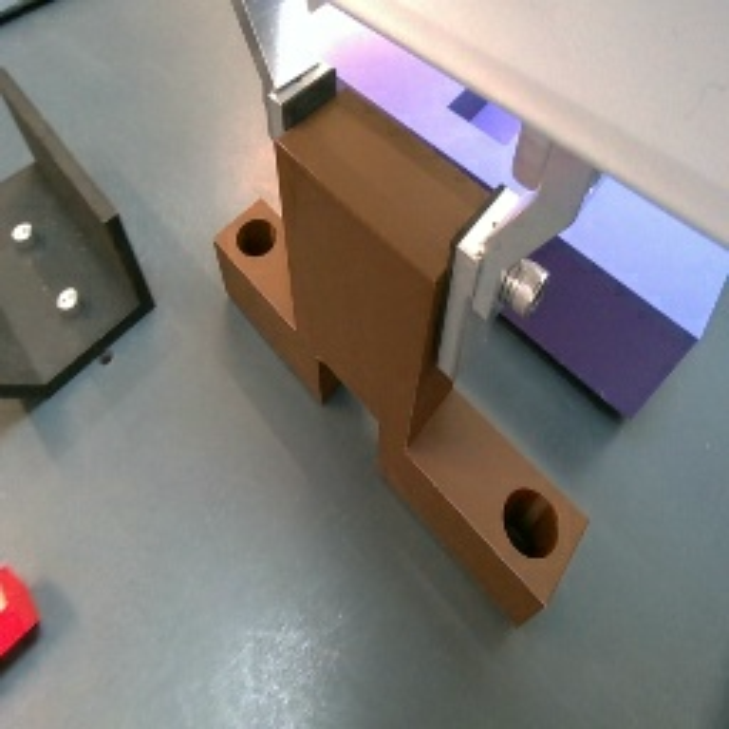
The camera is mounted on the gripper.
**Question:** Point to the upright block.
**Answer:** x=371, y=286

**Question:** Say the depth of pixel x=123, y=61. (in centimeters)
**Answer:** About 32.4 cm

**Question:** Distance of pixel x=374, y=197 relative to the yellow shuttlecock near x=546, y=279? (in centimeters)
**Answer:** Not visible

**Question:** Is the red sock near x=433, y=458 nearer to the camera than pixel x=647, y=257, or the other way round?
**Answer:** Red sock not visible

